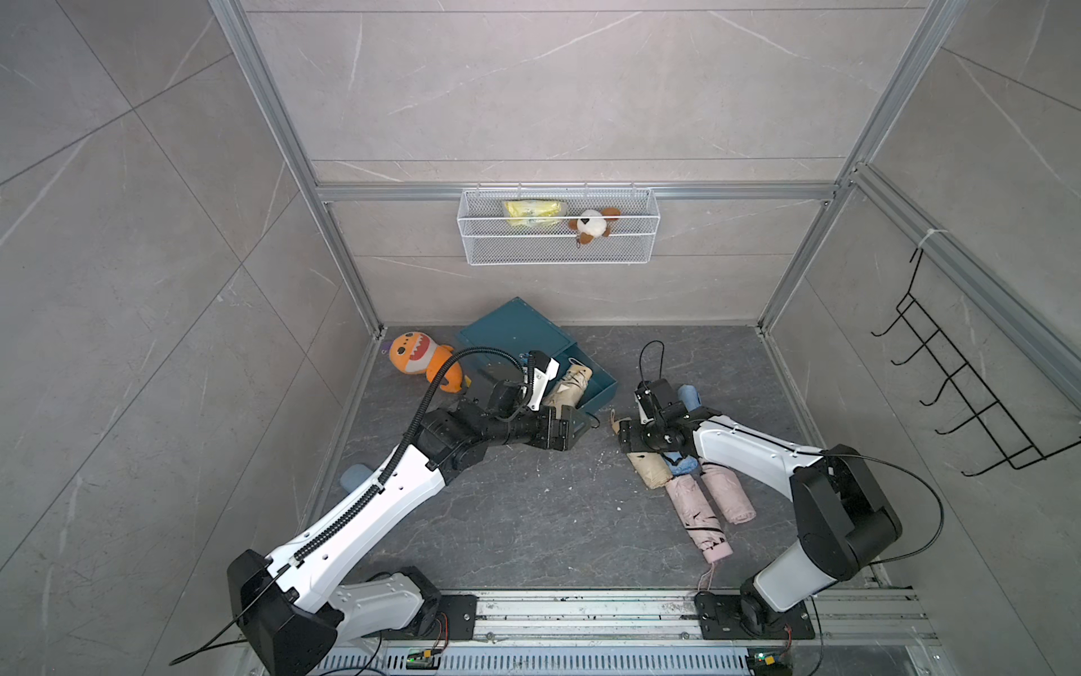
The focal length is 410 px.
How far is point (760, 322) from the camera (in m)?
1.268
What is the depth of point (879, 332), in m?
0.840
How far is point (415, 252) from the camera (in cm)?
108.0
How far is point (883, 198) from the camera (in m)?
0.808
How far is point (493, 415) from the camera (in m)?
0.572
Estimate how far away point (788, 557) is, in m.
0.562
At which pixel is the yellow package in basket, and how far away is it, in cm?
(518, 212), 85.4 cm
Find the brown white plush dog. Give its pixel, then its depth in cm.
(592, 223), 87.0 cm
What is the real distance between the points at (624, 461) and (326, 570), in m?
0.675
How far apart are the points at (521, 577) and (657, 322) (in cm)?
81.2
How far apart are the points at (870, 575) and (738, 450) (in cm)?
54.4
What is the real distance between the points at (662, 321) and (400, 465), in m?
0.969
